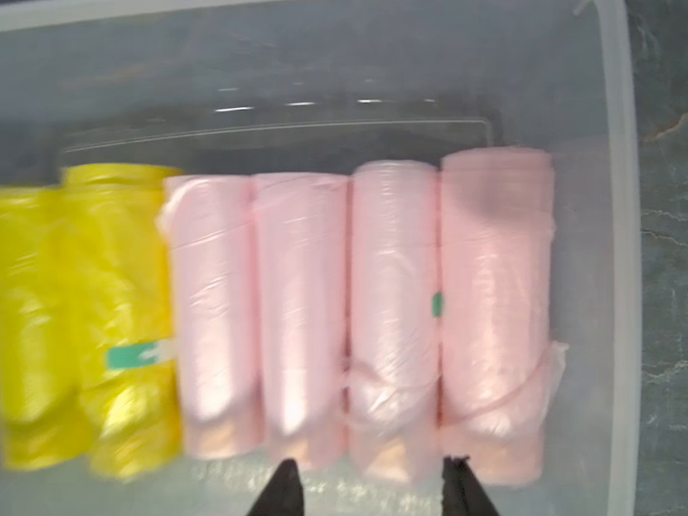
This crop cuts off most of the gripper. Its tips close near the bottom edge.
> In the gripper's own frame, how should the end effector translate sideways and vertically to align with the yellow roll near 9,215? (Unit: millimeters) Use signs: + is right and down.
(-161, -22)
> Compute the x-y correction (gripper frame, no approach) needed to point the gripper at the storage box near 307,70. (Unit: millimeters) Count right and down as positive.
(-33, -75)
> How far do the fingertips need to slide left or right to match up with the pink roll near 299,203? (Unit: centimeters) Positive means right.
-2.9
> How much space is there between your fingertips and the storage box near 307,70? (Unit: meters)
0.190
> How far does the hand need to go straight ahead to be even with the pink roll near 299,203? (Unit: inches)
3.9
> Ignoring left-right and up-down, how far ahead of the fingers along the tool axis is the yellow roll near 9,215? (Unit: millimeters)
107
